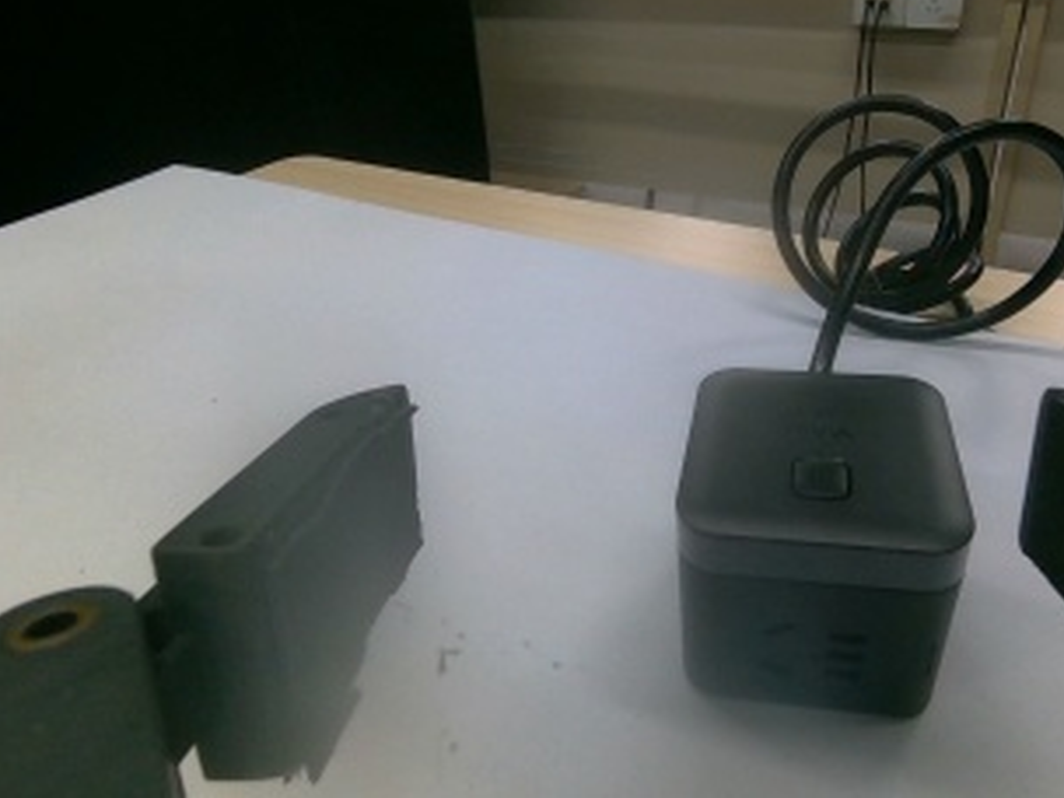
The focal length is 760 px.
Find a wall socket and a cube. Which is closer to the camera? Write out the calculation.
Wall socket: at (897, 5), depth ~ 120.4 cm
Cube: at (824, 537), depth ~ 14.7 cm
Comparison: 14.7 < 120.4
Closer to the camera: cube
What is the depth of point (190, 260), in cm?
41.0
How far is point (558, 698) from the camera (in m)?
0.183
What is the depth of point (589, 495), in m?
0.242
